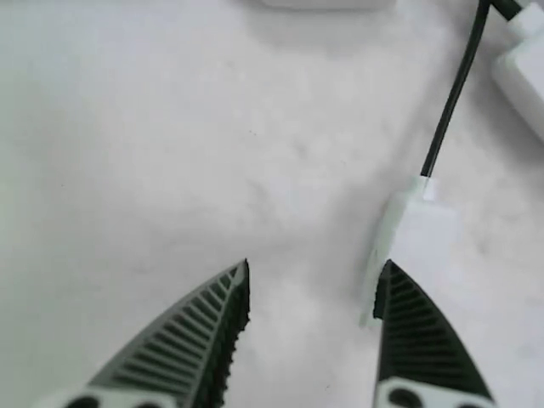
depth reading for the surface at (492, 99) = 14.0 centimeters.
depth of the surface at (153, 157) = 16.5 centimeters.
nearer to lens (the surface at (405, 23) / the surface at (122, 134)) = The surface at (405, 23).
est. distance the surface at (315, 239) to the surface at (492, 99) = 8.4 centimeters.
3D dist the surface at (122, 134) to the surface at (153, 157) = 1.6 centimeters.
distance between the surface at (405, 23) and the surface at (14, 353) = 23.9 centimeters.
